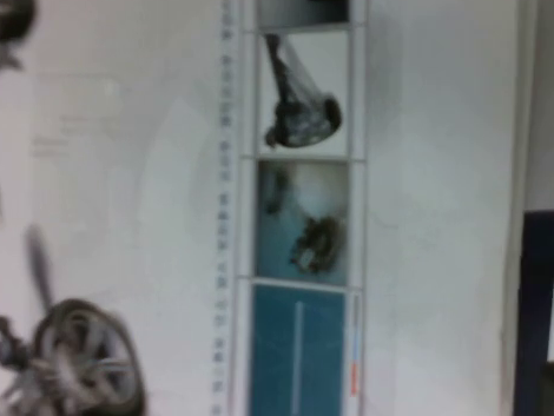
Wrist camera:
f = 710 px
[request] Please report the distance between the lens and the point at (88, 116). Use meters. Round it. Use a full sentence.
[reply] The point at (88, 116) lies at roughly 0.17 m from the camera.
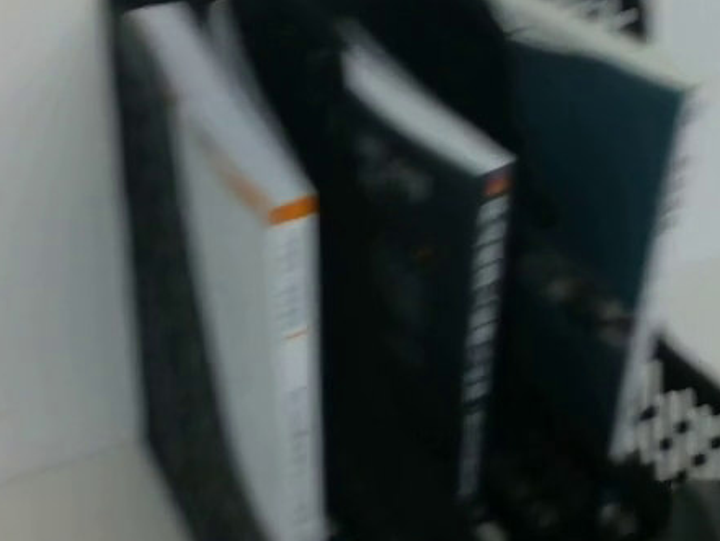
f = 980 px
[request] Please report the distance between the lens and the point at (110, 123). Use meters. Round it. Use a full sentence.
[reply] The point at (110, 123) lies at roughly 0.49 m from the camera.
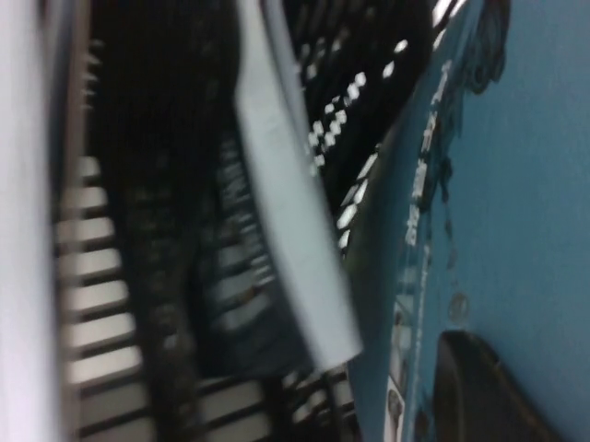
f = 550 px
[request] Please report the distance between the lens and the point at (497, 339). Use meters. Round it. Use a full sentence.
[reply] The point at (497, 339) lies at roughly 0.10 m from the camera.
